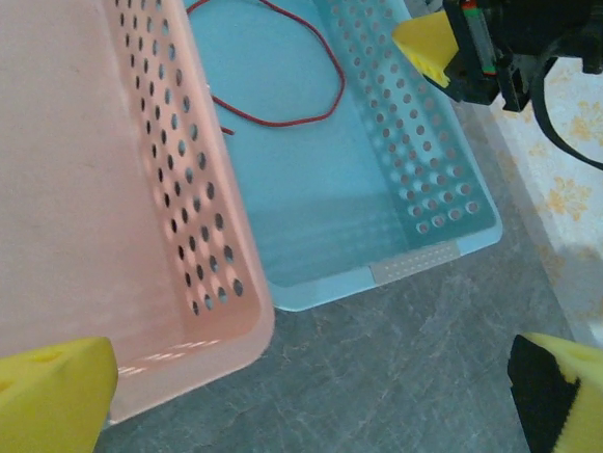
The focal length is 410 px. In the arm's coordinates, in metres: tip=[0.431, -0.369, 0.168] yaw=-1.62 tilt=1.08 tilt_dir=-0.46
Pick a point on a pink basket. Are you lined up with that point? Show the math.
Pink basket: at (102, 214)
Going straight down, the gripper lands at: (201, 377)
Offset right in the image ≈ -0.034 m
Offset up in the image ≈ 0.085 m
Image right, in the arm's axes = (cos(yaw), sin(yaw)) = (cos(-1.62), sin(-1.62)) = (-0.049, -0.999)
Image up, in the arm's axes = (-sin(yaw), cos(yaw)) = (0.999, -0.049)
Move = offset right * image right + offset up * image up = -0.034 * (-0.049, -0.999) + 0.085 * (0.999, -0.049) = (0.087, 0.030) m
Goal = tip + move = (0.431, -0.369) + (0.087, 0.030) = (0.518, -0.339) m
Distance to move = sqrt(0.087^2 + 0.030^2) = 0.092 m
Lined up (within 0.02 m)? 0.092 >= 0.02, so no
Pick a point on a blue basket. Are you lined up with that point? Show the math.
Blue basket: at (413, 266)
Going straight down, the gripper lands at: (201, 377)
Offset right in the image ≈ 0.112 m
Offset up in the image ≈ 0.062 m
Image right, in the arm's axes = (cos(yaw), sin(yaw)) = (cos(-1.62), sin(-1.62)) = (-0.049, -0.999)
Image up, in the arm's axes = (-sin(yaw), cos(yaw)) = (0.999, -0.049)
Move = offset right * image right + offset up * image up = 0.112 * (-0.049, -0.999) + 0.062 * (0.999, -0.049) = (0.056, -0.115) m
Goal = tip + move = (0.431, -0.369) + (0.056, -0.115) = (0.487, -0.484) m
Distance to move = sqrt(0.056^2 + (-0.115)^2) = 0.128 m
Lined up (within 0.02 m)? 0.128 >= 0.02, so no
